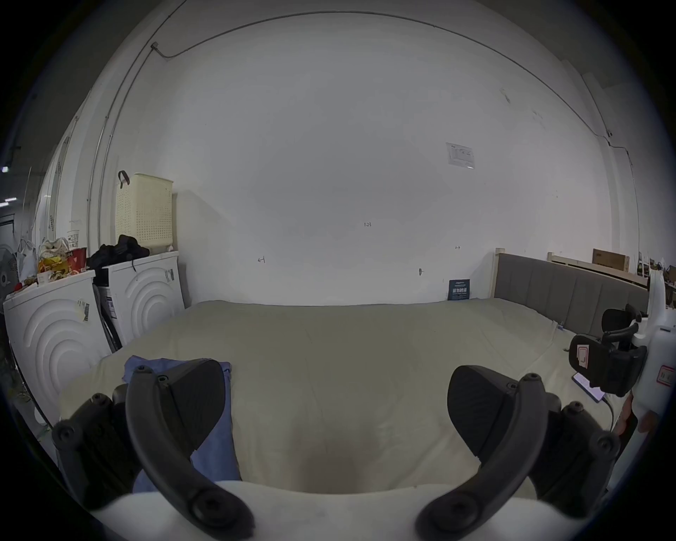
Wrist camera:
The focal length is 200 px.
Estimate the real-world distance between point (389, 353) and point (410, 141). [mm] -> 1210 millimetres
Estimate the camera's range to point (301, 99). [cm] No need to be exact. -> 98 centimetres
